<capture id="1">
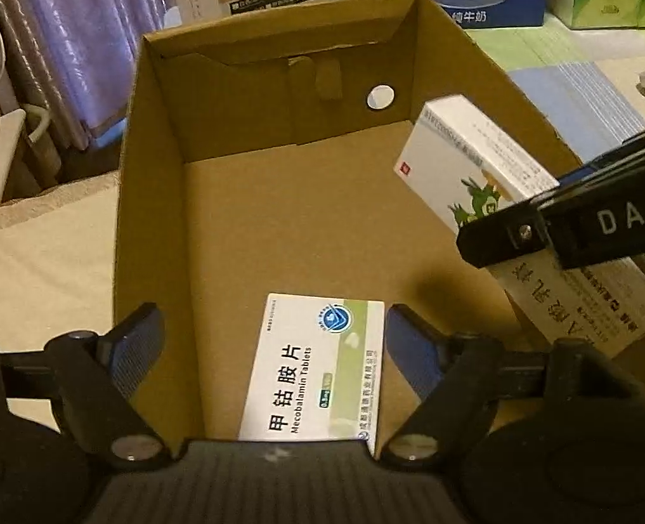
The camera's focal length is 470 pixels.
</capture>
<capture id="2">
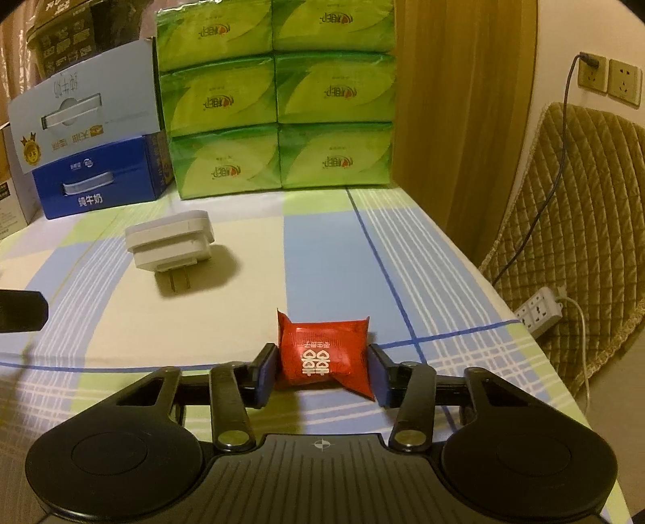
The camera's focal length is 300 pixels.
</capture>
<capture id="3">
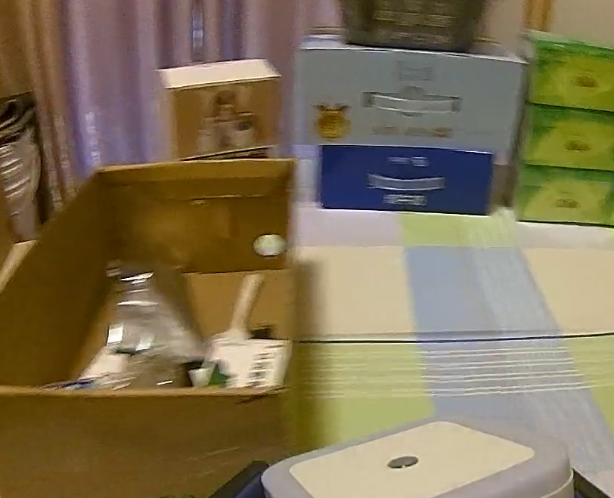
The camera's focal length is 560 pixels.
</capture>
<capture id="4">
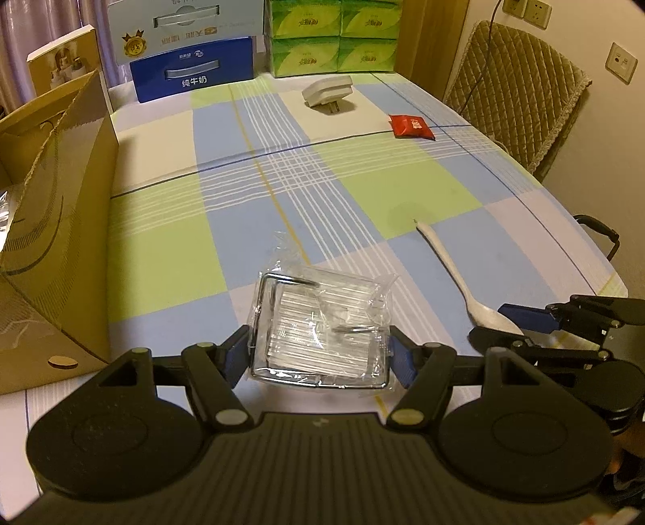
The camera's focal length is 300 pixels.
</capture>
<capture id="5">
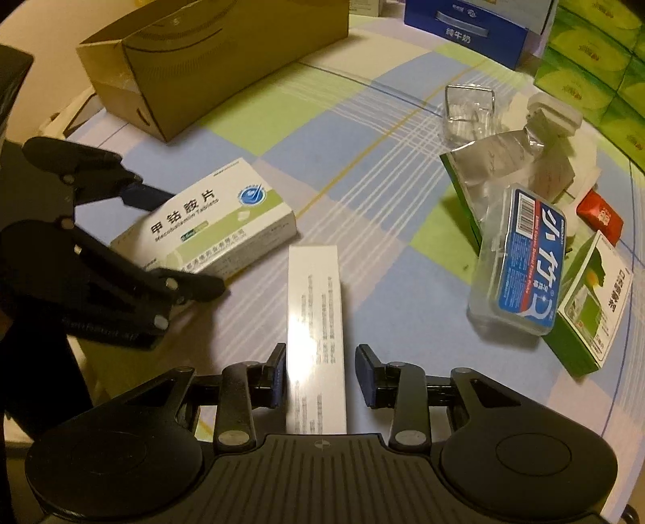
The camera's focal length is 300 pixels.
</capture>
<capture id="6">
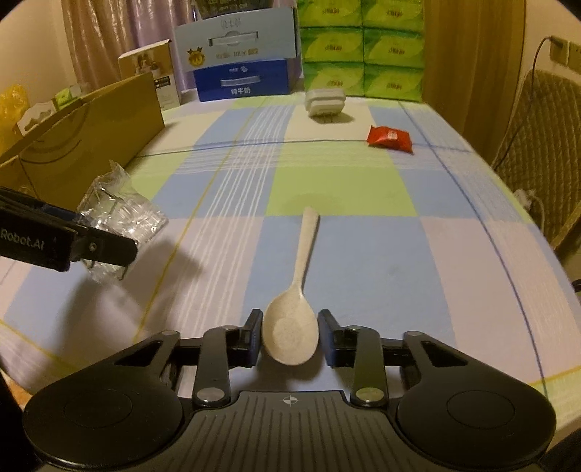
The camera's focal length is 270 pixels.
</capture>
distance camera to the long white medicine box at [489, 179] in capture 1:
170 mm
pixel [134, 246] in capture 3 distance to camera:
600 mm
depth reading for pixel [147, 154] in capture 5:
241 mm
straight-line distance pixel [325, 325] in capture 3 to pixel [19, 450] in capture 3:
314 mm
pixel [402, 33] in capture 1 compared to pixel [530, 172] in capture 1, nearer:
pixel [530, 172] in capture 1
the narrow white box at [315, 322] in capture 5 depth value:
124 mm
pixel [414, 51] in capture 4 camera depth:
772 mm
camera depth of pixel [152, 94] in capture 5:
211 mm
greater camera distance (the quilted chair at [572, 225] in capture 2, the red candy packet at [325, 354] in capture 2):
the quilted chair
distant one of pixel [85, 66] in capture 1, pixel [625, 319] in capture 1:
pixel [85, 66] in capture 1
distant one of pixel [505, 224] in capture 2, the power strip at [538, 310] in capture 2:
pixel [505, 224] in capture 2
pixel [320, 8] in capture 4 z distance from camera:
405 mm
